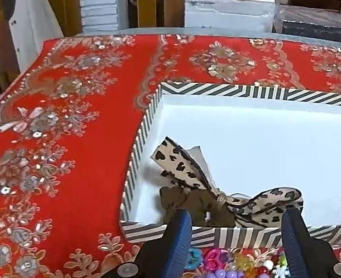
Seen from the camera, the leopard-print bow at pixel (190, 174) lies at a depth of 10 inches.
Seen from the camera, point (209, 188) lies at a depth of 10 inches.
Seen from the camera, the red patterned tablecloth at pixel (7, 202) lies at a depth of 11 inches.
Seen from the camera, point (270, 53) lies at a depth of 22 inches.
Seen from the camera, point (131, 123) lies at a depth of 15 inches.
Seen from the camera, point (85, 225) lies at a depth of 10 inches.
